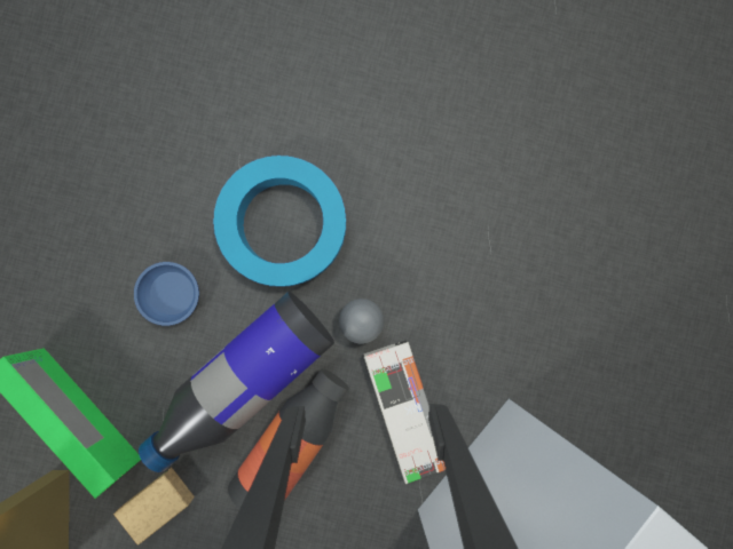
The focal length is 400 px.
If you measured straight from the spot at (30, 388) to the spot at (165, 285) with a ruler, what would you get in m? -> 0.126 m
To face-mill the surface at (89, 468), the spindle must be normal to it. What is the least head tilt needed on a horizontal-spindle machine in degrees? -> 90°
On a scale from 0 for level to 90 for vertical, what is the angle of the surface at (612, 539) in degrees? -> 90°
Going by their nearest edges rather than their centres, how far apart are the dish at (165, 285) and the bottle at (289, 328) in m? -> 0.045 m
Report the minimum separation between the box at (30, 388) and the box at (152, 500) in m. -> 0.022 m
